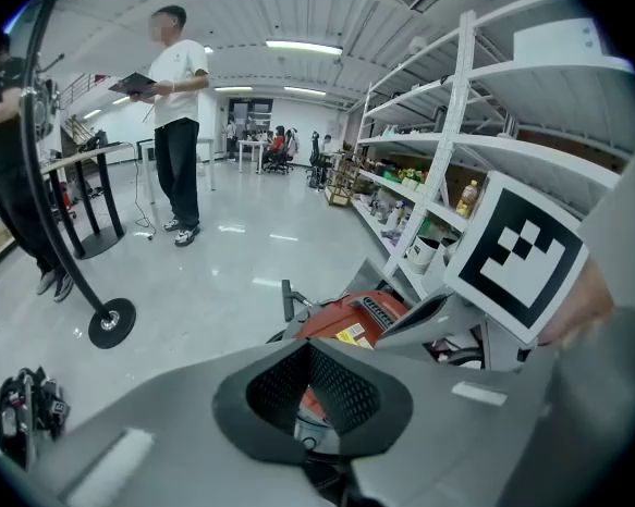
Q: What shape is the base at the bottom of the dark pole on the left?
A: Round, like a disc
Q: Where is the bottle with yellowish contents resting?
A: On a white shelf
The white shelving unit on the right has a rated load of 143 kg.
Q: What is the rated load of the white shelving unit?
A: 143 kg
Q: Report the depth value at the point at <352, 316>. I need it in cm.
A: 31 centimetres.
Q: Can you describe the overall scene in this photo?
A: A wide, bright indoor workspace with a glossy pale floor and ceiling lights is seen through a fisheye lens, with gripper jaws in the foreground. A person in a white top and dark trousers stands on the left, with part of another person at the edge. White shelves holding assorted items line the right side, and more people, chairs and tables are in the background.
